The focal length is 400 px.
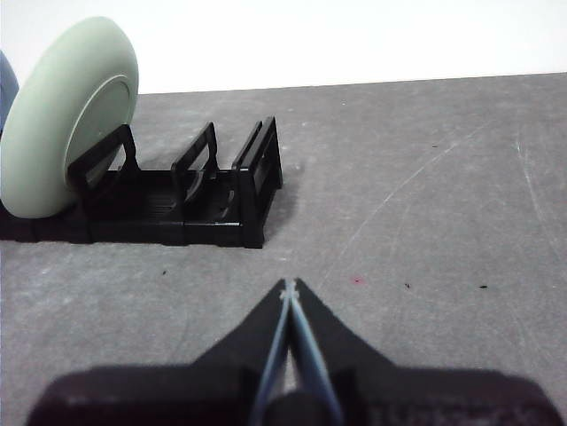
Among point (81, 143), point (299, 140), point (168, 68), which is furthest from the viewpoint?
point (168, 68)

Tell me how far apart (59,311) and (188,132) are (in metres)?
0.361

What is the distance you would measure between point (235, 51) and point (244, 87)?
6.8cm

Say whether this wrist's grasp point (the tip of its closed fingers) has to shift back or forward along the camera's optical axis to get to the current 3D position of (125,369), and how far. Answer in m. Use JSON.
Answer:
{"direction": "back", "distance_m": 0.077}

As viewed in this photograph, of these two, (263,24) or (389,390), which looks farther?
(263,24)

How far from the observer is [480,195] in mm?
392

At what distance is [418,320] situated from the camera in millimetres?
271

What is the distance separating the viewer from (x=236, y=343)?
0.286ft

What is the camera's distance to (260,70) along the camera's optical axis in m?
0.762

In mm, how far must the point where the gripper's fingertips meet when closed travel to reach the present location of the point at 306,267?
194

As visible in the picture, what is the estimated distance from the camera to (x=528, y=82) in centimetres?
66.0

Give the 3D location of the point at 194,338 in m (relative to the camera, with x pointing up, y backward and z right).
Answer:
(-0.087, -0.275, -0.066)

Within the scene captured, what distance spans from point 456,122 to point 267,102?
12.35 inches

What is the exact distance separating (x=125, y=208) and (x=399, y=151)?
321 millimetres

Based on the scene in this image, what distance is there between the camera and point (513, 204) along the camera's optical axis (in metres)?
0.374

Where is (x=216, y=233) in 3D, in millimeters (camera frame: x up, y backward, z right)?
(-20, -356, -66)

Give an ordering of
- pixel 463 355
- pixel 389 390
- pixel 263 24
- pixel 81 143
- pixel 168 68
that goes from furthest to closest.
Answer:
pixel 168 68 → pixel 263 24 → pixel 81 143 → pixel 463 355 → pixel 389 390

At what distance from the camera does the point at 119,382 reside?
0.054 metres

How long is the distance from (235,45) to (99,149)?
448 mm

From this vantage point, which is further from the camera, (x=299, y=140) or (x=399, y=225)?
(x=299, y=140)

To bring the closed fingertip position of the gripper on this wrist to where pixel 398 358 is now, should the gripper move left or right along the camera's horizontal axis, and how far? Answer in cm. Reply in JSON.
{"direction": "right", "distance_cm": 6.7}

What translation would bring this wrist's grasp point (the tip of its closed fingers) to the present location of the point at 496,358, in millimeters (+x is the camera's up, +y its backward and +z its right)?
(-63, -109, 125)

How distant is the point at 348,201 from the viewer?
0.406 meters

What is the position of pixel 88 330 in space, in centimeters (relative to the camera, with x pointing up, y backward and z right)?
(-8.5, -28.9, -14.5)

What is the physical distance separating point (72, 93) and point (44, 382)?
20.5 centimetres

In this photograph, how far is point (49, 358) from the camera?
0.887ft

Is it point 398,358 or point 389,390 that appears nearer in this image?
point 389,390
